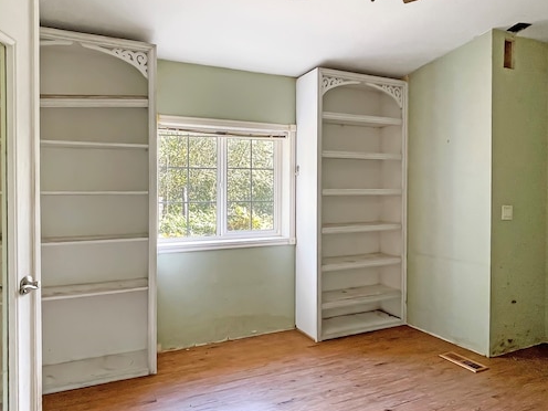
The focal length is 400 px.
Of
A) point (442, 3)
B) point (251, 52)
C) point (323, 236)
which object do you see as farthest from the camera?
point (323, 236)

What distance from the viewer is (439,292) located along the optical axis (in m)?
3.53

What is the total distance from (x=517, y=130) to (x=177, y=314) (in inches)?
124

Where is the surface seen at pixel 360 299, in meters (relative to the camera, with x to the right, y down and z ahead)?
(0.81, 0.88, 3.69)

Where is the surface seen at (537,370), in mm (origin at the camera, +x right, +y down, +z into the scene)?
(1914, 1200, 2831)

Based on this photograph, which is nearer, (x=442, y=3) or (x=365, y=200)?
(x=442, y=3)

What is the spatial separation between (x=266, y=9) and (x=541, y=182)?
8.71 ft

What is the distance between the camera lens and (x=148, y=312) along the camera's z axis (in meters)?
2.89

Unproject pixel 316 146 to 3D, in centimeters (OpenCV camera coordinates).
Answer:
(37, -50, 343)

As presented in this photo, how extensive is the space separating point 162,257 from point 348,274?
179cm

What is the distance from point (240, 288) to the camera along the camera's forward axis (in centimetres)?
354

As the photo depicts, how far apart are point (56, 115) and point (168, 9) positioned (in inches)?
41.5

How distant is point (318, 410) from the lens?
92.1 inches

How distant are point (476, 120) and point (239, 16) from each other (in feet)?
6.56

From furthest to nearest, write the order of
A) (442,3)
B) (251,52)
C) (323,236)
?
(323,236)
(251,52)
(442,3)

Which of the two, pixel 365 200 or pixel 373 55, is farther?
pixel 365 200

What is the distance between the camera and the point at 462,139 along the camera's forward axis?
3309mm

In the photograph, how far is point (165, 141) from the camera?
3344 millimetres

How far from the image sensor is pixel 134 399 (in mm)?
2502

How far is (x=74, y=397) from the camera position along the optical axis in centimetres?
254

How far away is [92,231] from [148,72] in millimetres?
1191

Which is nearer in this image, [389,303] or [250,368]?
[250,368]

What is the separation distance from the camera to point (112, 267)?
2973 mm
